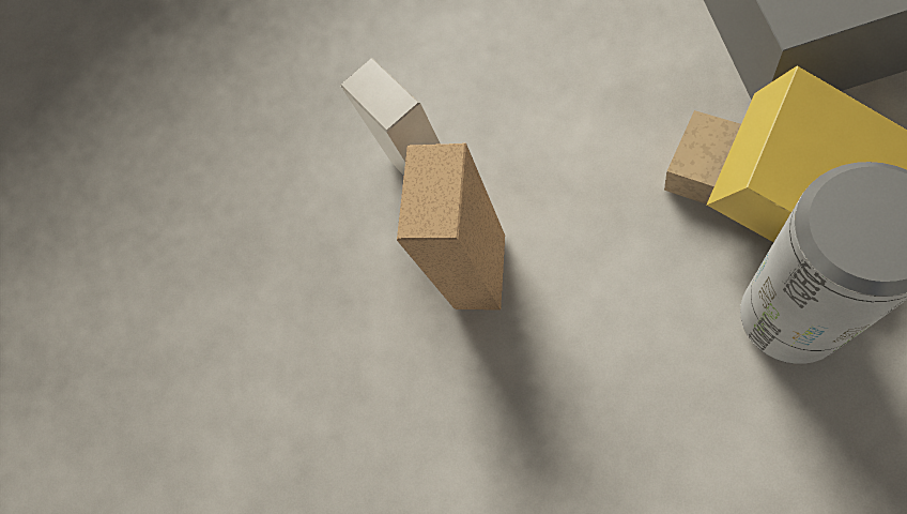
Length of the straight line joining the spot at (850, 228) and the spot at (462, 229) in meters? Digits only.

0.153

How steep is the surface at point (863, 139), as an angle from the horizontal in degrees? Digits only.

25

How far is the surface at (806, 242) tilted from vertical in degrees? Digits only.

45

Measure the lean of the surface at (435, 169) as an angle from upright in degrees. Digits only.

90

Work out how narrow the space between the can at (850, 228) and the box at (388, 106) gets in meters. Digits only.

0.185

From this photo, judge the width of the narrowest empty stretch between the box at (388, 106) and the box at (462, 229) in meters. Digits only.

0.031

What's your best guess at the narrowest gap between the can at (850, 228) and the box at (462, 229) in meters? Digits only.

0.133

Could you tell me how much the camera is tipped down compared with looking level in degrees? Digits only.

66

